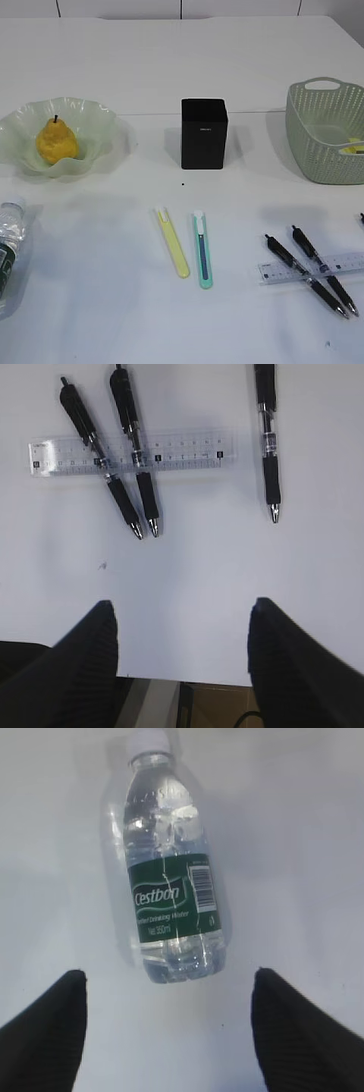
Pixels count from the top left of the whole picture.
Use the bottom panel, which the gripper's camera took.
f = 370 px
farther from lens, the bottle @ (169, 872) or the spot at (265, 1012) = bottle @ (169, 872)
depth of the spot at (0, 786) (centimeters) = 28.6
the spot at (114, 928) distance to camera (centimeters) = 29.3
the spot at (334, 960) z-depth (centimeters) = 31.3
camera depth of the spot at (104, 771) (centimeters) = 29.6
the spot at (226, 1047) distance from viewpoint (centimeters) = 30.0
